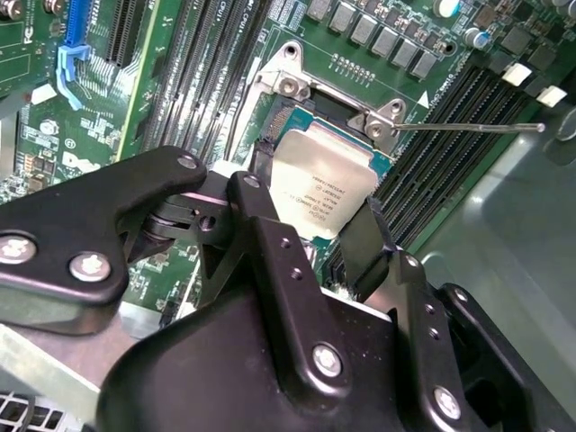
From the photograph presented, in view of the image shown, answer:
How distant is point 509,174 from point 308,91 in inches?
4.40

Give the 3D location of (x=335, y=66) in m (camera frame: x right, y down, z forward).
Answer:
(0.022, -0.066, 0.159)

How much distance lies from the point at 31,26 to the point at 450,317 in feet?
0.560

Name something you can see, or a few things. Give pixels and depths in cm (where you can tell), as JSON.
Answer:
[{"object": "slim wire locking lever", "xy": [467, 126]}, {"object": "cpu", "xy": [323, 175], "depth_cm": 14.6}]

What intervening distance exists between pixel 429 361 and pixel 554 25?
15.8 cm

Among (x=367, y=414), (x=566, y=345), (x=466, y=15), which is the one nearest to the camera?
(x=367, y=414)

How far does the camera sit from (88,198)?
7.6cm

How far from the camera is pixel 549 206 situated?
0.503 ft

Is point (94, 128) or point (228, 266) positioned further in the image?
point (94, 128)

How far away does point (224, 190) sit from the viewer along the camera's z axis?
114 mm

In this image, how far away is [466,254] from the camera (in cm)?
18.4

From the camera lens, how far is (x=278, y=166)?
0.145 m

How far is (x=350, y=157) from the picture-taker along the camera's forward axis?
14.3 cm

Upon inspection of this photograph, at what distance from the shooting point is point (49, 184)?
193mm

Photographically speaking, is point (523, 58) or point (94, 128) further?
point (94, 128)

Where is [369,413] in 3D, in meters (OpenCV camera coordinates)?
(0.015, 0.037, 0.066)

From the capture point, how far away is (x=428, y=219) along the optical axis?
20.0 centimetres

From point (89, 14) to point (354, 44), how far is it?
113 millimetres
